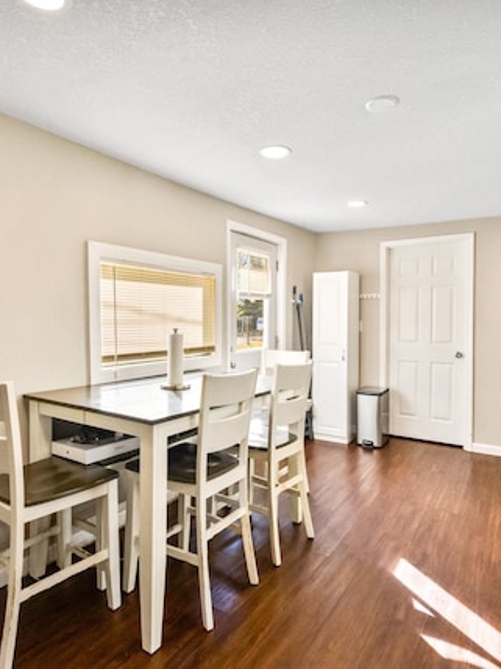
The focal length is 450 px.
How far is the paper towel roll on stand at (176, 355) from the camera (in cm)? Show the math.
Edges: (176, 328), (175, 390)
Physical span ≈ 35.0 cm
Apparent span = √((176 − 175)² + (390 − 328)²) = 62 px
Depth = focal length × physical span / apparent span = 450 × 35.0 / 62 = 254.0 cm
